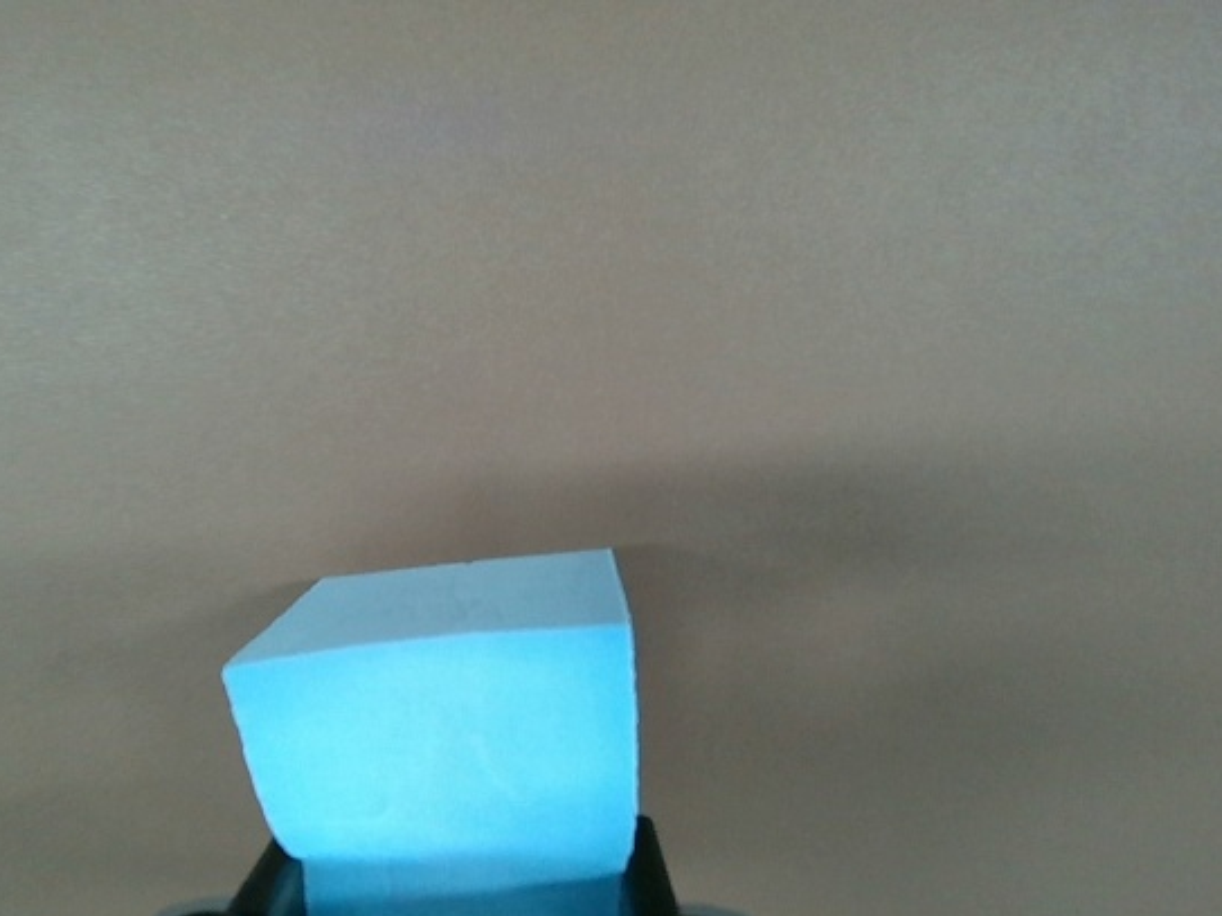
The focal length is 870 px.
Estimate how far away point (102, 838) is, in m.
0.213
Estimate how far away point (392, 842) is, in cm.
12.8
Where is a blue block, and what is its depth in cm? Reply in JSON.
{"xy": [439, 714], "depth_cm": 12.4}
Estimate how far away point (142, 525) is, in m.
0.200
